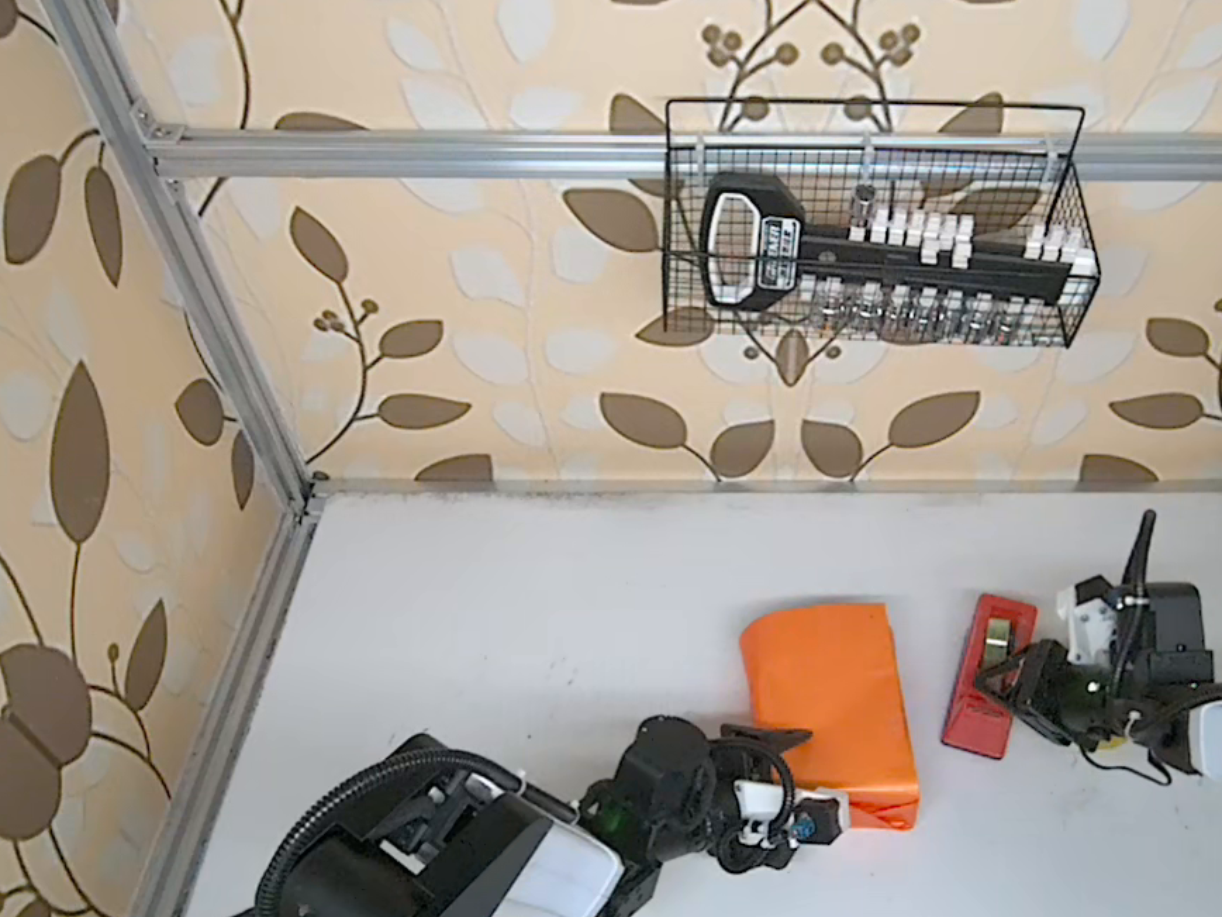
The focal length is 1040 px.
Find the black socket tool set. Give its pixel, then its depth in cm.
(759, 251), 85.8 cm
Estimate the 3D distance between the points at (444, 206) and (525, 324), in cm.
14.5
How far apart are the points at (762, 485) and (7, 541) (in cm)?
76.1
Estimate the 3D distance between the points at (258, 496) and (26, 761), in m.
0.46
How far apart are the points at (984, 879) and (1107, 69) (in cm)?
71.3
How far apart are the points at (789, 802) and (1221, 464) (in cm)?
76.6
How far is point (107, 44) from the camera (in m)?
0.86
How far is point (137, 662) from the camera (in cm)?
95.7
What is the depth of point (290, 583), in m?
1.16
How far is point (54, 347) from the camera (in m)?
0.84
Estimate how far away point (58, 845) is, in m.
0.85
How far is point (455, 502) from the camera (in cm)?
121.5
